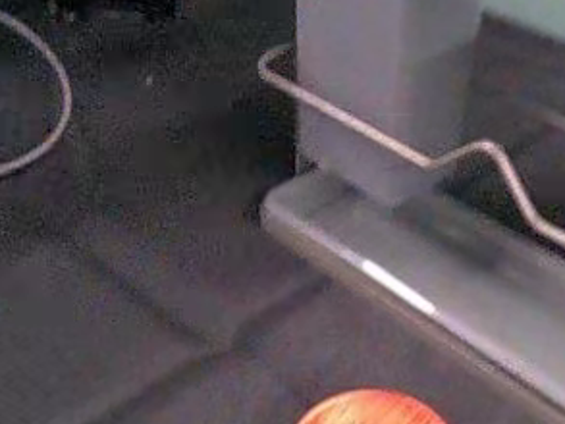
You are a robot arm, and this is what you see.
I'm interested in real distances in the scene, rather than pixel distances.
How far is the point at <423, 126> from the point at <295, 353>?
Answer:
Roughly 10.3 centimetres.
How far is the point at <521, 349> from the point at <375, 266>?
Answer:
Roughly 6.9 centimetres.
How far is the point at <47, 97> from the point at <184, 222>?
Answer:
Roughly 14.8 centimetres.
